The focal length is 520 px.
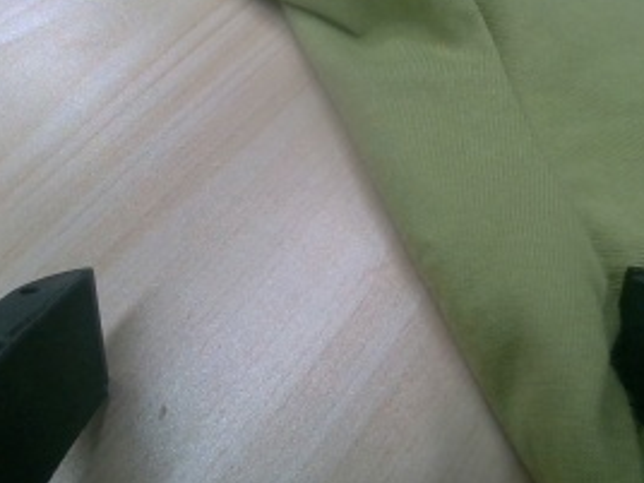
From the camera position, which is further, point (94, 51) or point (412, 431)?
point (94, 51)

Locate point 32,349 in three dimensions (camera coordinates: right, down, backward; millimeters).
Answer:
(-37, 14, -65)

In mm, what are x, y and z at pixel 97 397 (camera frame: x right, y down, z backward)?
(-38, 27, -87)

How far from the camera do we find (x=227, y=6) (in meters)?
0.14

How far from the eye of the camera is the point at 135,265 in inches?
4.11

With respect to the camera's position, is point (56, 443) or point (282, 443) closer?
point (56, 443)

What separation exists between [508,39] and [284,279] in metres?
0.07

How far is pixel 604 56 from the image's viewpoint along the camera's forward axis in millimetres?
119

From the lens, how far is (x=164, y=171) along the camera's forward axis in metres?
0.12

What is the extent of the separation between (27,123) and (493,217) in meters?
0.11

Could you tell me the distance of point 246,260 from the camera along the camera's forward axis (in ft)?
0.35

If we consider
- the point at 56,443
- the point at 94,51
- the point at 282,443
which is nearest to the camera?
the point at 56,443

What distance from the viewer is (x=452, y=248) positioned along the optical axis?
3.66 inches

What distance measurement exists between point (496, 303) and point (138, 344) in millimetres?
65

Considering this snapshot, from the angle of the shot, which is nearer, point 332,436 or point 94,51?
point 332,436

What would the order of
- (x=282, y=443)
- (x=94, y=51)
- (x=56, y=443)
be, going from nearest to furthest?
(x=56, y=443) < (x=282, y=443) < (x=94, y=51)

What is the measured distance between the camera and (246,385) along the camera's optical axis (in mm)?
95

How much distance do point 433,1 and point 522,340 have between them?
7.1 centimetres

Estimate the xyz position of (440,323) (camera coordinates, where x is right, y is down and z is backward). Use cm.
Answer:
(2.2, 1.6, -10.0)

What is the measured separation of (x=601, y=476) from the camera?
77 mm

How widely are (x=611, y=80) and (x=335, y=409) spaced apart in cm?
9.1

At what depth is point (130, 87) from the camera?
0.13 metres
